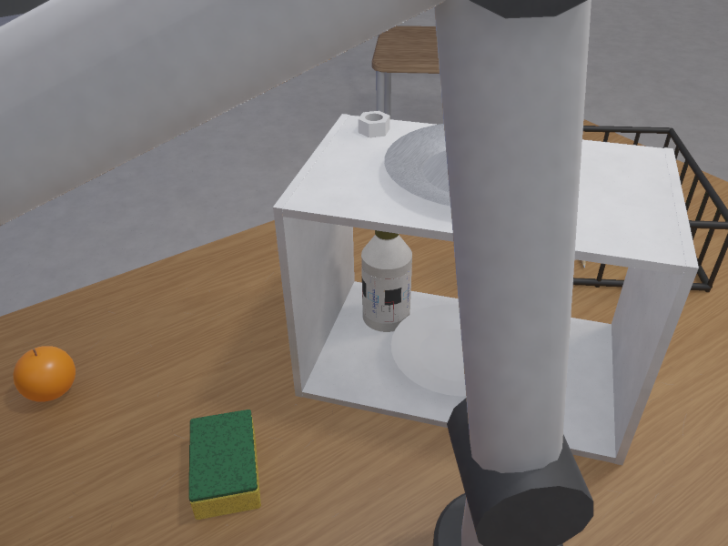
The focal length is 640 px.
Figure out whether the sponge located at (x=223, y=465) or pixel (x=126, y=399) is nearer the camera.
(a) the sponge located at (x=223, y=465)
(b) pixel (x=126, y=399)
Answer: a
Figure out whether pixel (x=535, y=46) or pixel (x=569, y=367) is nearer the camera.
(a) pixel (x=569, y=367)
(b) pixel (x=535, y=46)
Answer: b
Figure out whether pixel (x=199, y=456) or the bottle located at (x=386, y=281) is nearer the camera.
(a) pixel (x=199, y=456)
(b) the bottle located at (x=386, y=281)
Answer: a
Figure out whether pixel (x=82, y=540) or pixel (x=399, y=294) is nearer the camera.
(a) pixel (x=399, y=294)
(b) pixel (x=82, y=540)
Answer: b
